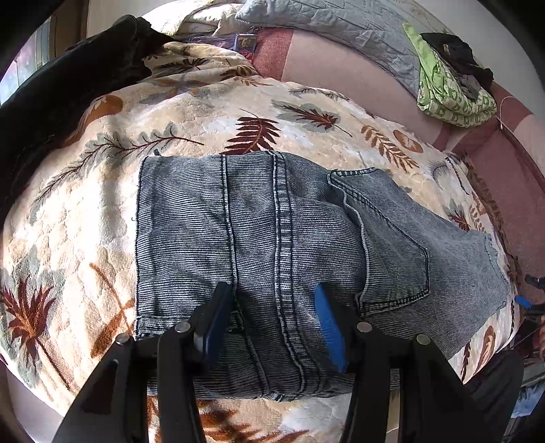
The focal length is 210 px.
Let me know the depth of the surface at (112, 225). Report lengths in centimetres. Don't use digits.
Thirteen centimetres

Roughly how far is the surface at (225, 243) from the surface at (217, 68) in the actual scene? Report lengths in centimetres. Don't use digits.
Forty-four centimetres

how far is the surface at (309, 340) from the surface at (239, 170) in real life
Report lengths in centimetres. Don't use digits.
Thirteen centimetres

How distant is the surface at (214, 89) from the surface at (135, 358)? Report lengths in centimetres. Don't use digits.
Thirty-nine centimetres

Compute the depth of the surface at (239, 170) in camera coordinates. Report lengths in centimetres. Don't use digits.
Fifteen centimetres

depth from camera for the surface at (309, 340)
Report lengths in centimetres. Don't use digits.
Eleven centimetres

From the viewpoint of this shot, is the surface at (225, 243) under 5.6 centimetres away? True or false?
False

